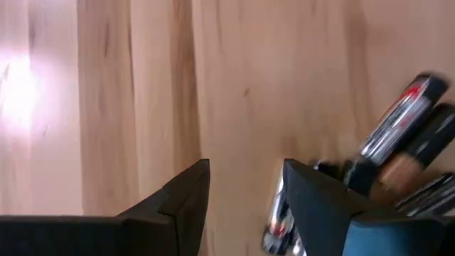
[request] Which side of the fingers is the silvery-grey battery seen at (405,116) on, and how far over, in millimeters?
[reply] right: 75
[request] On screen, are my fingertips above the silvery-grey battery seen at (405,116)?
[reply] no
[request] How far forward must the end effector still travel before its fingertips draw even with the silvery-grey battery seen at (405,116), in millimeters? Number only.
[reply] 10
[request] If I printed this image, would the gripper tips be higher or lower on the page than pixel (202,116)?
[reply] lower
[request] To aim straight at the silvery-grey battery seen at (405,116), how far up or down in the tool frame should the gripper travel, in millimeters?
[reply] up: 24
